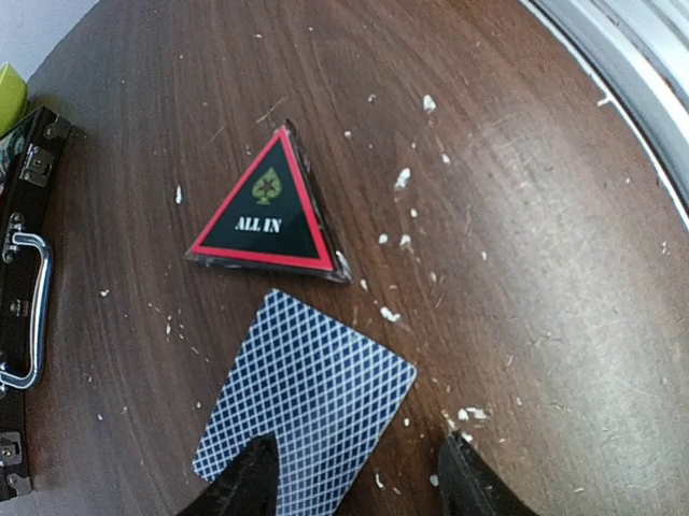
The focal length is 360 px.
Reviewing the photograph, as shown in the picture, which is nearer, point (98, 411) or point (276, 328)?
point (276, 328)

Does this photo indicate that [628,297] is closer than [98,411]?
Yes

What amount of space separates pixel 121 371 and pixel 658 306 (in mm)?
224

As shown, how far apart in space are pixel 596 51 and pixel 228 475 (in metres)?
0.19

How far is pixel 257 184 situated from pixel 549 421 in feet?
0.42

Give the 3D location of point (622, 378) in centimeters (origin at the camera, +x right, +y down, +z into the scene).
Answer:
(8.4, 3.5, 8.9)

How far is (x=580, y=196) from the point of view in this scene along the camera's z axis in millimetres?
103

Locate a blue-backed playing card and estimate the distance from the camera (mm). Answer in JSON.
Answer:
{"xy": [307, 398], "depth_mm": 117}

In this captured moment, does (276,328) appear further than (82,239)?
No

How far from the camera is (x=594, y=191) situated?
0.10 meters

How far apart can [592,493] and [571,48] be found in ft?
0.54

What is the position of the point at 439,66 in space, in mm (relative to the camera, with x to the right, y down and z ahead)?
(34, -81, 127)

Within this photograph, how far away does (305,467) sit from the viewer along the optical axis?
0.11 metres

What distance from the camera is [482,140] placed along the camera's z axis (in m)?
0.12

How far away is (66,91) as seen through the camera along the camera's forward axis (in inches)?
9.24

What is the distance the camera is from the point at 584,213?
10.2cm

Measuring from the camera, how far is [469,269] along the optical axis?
4.35 inches

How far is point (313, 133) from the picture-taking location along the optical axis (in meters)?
0.14
